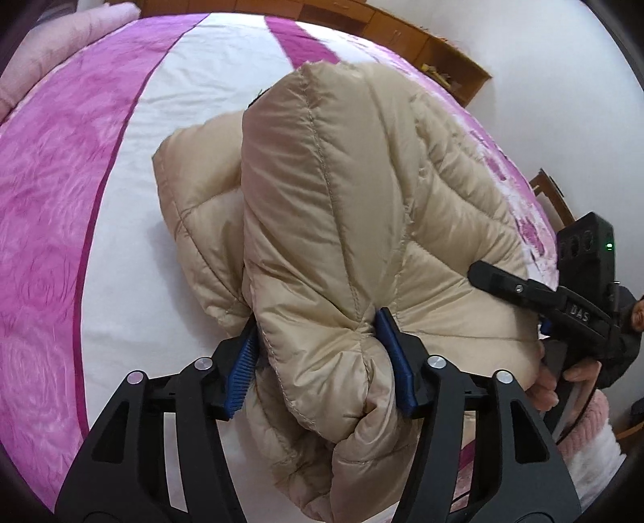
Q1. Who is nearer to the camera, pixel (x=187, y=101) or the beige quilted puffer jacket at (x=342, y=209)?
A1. the beige quilted puffer jacket at (x=342, y=209)

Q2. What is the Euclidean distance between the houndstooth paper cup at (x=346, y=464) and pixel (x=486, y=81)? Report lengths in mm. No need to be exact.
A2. This photo doesn't show any houndstooth paper cup.

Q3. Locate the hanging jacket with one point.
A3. I can't find the hanging jacket in this picture.

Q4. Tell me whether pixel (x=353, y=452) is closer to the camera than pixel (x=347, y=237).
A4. yes

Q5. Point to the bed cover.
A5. (x=133, y=169)

